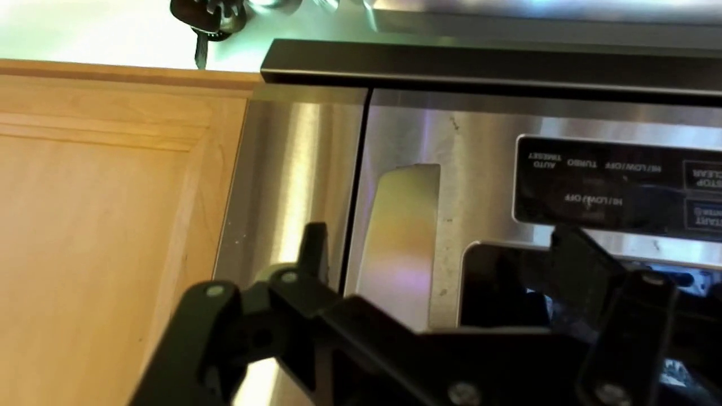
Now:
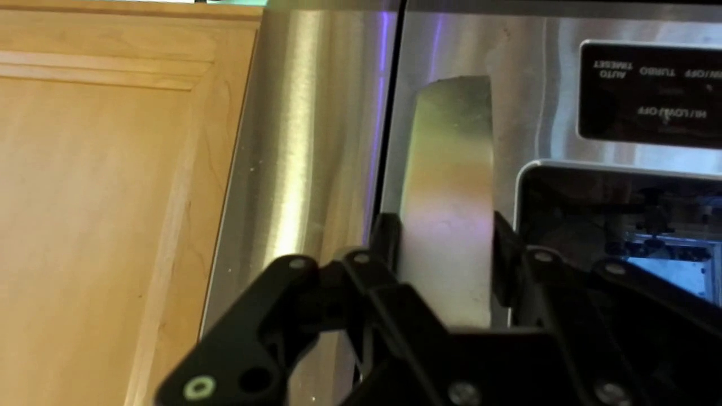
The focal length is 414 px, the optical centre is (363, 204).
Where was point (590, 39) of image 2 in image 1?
[525, 133]
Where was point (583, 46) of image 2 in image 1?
[519, 139]
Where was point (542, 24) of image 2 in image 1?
[485, 119]
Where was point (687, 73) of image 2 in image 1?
[607, 165]
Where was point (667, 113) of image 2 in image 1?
[589, 200]
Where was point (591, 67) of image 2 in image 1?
[527, 158]
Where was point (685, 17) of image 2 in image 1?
[605, 116]
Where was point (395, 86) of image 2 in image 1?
[361, 170]
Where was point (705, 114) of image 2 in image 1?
[621, 201]
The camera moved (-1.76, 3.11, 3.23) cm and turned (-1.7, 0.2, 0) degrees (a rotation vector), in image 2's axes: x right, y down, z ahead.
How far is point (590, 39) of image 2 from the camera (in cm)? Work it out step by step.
Match in image 1: (525, 133)
Lens distortion: small
Corrected for the turn = (525, 133) rotated by (1.7, -0.2, 0) degrees = (524, 120)
Shift in y = 120 - 39 = 81 px
Pixels from centre = 120 - 204 = -84 px
Depth = (focal length * move down - pixels from centre * move ahead) / shift = (414 * 3.11 - (-84) * 3.23) / 81 = (1287.54 - (-271.32)) / 81 = 1558.86 / 81 = 19.2 cm
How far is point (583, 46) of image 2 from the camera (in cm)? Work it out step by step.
Match in image 1: (519, 139)
Lens distortion: small
Corrected for the turn = (519, 139) rotated by (1.7, -0.2, 0) degrees = (518, 126)
Shift in y = 126 - 46 = 80 px
Pixels from centre = 126 - 204 = -78 px
Depth = (focal length * move down - pixels from centre * move ahead) / shift = (414 * 3.11 - (-78) * 3.23) / 80 = (1287.54 - (-251.94)) / 80 = 1539.48 / 80 = 19.2 cm
